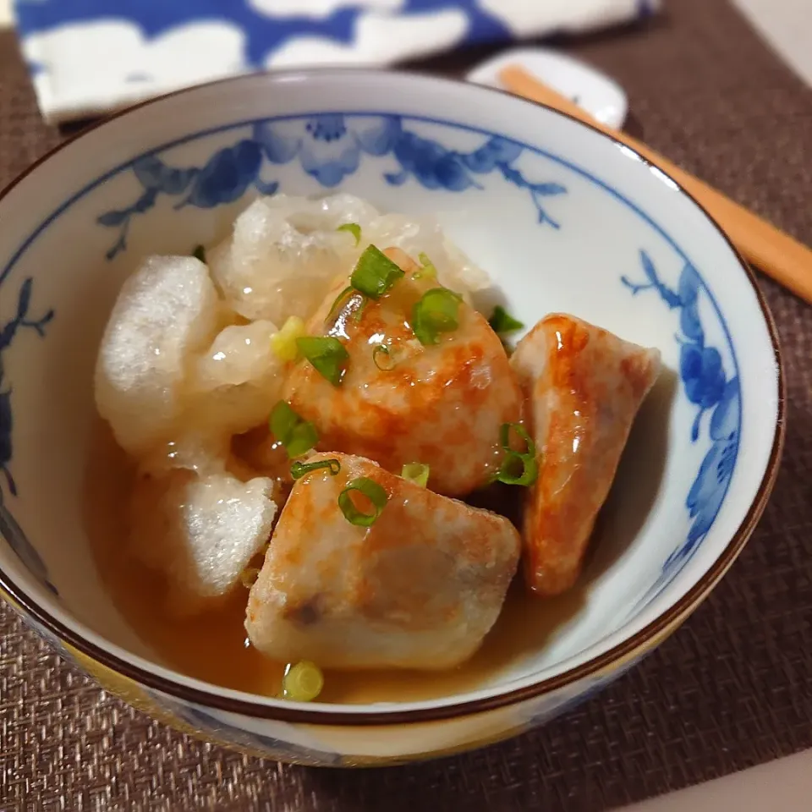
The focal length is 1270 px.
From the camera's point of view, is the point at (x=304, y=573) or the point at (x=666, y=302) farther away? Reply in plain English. The point at (x=666, y=302) is more distant.
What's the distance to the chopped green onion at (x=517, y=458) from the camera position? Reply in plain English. I'd say 204 millimetres.
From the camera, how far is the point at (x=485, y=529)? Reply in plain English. The point at (x=485, y=529) sits about 192 millimetres away.
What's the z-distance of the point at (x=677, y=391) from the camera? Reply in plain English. Somewhere near 206 millimetres.
